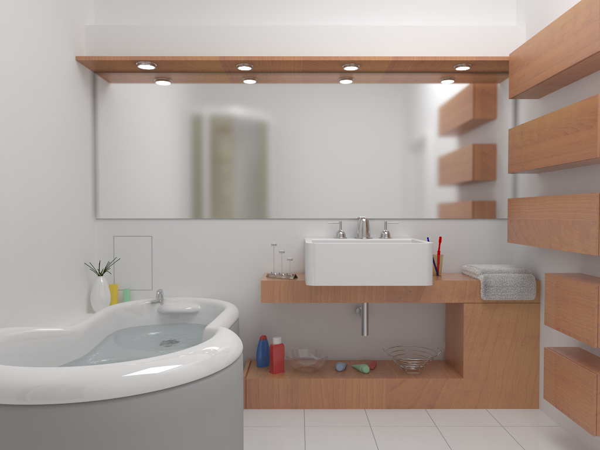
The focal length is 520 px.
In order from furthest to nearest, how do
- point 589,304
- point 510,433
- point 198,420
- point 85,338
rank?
point 510,433
point 85,338
point 589,304
point 198,420

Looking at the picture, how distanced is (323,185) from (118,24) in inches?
62.2

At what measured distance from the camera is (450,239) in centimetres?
319

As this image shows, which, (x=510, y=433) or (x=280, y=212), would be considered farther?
(x=280, y=212)

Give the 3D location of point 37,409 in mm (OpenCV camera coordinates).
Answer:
(-682, 479, 1351)

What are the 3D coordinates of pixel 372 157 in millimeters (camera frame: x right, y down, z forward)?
(441, -409, 3168)

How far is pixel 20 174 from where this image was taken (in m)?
2.32

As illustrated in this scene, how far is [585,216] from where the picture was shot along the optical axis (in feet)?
6.89

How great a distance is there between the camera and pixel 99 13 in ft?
10.3

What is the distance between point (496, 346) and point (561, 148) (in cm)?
115

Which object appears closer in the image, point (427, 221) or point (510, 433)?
point (510, 433)

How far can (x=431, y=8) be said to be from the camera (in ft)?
10.4

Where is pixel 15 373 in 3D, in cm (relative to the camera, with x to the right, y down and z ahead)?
(-76, 40, 139)

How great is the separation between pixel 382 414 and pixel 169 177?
1.84m

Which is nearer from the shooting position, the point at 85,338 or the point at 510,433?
the point at 85,338

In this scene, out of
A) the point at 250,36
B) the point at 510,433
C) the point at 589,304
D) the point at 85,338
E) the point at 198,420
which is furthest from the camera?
the point at 250,36

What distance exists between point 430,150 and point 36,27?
222 centimetres

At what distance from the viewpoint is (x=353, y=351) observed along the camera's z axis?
10.5 feet

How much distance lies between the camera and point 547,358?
7.93ft

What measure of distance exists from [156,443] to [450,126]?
2.47 meters

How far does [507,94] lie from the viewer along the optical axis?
10.4 ft

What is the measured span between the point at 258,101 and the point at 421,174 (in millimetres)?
1090

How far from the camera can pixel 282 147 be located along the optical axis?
3.16 meters
